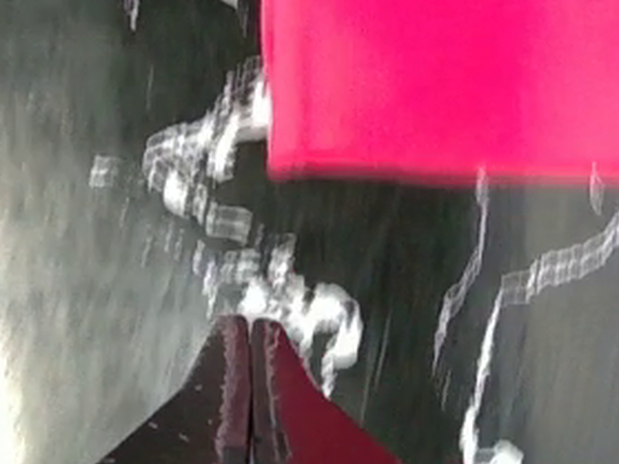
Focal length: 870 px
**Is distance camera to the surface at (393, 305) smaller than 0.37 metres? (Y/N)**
Y

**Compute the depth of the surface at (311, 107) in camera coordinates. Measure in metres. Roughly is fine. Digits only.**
0.19

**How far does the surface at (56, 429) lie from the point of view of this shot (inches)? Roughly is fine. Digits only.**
9

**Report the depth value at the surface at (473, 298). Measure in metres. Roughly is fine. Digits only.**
0.22

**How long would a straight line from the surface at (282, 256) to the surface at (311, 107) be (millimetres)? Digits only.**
38

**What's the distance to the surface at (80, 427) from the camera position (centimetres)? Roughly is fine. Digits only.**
22

